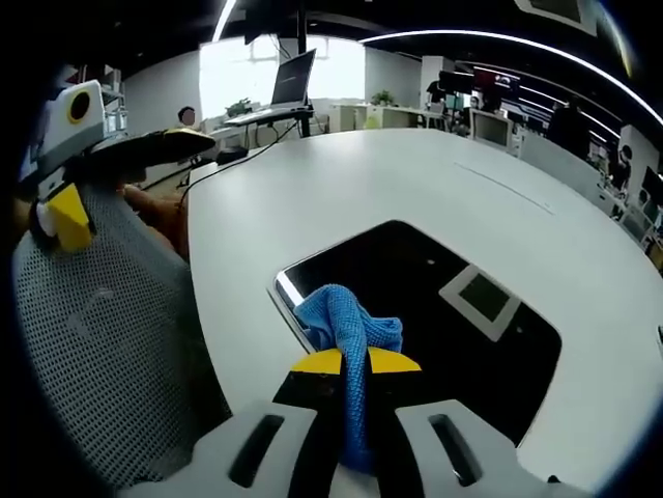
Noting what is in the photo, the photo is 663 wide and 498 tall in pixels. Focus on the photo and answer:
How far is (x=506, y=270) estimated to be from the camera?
0.599ft

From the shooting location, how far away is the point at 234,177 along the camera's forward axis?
394 millimetres

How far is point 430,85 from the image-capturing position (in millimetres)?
3506

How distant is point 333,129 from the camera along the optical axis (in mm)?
4486

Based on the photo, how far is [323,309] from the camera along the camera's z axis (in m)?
0.130

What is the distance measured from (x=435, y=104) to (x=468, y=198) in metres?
4.697

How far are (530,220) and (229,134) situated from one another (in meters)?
2.185

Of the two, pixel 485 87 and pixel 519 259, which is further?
pixel 485 87

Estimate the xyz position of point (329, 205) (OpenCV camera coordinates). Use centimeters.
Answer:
(-2.0, -5.7, 27.8)

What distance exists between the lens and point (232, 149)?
51.8 cm

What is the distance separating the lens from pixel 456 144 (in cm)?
70.5

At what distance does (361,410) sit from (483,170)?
0.584 meters

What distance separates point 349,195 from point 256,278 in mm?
180

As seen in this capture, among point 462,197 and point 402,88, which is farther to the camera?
point 402,88

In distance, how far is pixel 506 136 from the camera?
4.417 ft

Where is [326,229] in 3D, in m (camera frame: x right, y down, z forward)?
(-0.020, -0.022, 0.236)

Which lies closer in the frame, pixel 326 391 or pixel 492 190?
pixel 326 391

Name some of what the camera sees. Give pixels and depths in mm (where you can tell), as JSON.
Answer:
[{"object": "blue cloth", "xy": [347, 322], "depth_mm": 113}, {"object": "mirror", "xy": [414, 322]}]
